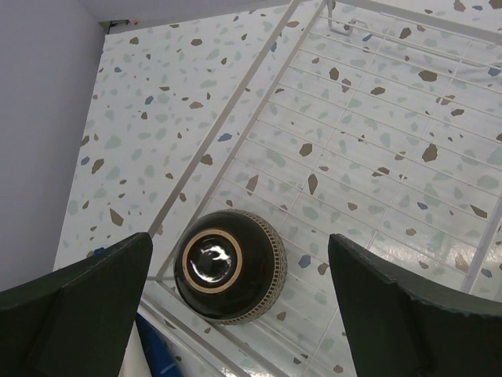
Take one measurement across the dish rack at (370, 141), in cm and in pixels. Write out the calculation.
Physical size ~ 30.7 cm
Edge pixels: (239, 136), (475, 284)
Apparent size = sqrt((475 - 239)**2 + (284 - 136)**2) = 279 px
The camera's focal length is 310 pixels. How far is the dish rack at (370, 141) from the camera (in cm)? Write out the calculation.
Distance from the camera = focal length * physical size / apparent size = 310 * 30.7 / 279 = 34.1 cm
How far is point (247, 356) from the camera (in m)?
0.325
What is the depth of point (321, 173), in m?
0.365
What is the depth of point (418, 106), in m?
0.363
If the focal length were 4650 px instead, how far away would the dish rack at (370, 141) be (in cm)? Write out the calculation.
Distance from the camera = focal length * physical size / apparent size = 4650 * 30.7 / 279 = 511.7 cm
